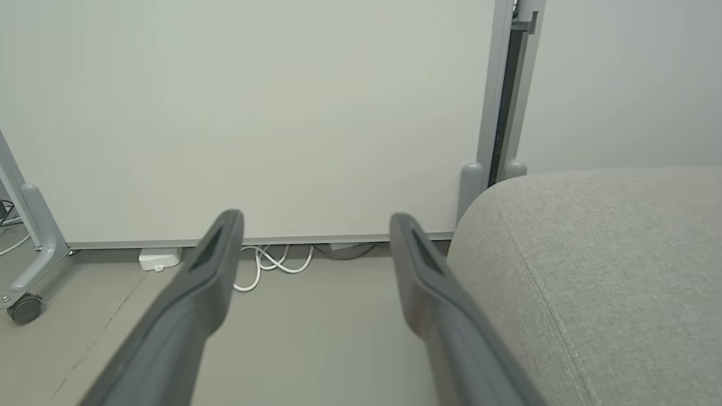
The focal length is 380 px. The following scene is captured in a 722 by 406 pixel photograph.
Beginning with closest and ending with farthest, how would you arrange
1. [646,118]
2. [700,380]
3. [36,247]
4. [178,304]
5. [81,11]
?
[178,304], [700,380], [81,11], [646,118], [36,247]

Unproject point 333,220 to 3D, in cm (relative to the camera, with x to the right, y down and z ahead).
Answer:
(-6.0, 3.8, 79.6)

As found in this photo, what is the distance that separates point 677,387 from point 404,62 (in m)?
0.55

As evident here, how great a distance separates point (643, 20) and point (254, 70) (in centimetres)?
62.8

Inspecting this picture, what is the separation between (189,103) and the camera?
0.66 meters

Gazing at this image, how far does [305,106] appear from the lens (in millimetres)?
671

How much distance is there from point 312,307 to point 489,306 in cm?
46.4

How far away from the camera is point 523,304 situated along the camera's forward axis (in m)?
0.32

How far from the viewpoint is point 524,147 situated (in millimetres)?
724

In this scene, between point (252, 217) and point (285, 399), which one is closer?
point (285, 399)

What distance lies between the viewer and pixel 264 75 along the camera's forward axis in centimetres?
64.2

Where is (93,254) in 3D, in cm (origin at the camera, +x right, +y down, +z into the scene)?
(-70.9, 13.8, 91.1)

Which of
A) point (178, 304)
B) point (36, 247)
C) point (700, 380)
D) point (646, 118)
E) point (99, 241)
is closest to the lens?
point (178, 304)

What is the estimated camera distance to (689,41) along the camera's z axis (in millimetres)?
624

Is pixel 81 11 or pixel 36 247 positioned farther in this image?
pixel 36 247

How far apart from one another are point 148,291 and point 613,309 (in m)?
0.84

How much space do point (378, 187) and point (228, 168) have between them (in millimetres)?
307

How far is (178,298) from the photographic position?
0.07 m

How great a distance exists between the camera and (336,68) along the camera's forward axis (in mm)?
640

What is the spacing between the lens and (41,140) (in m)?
0.69

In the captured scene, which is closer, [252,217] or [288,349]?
[288,349]

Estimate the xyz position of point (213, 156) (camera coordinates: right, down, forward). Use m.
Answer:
(-0.293, -0.093, 0.717)

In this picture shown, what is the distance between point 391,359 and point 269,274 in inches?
13.19
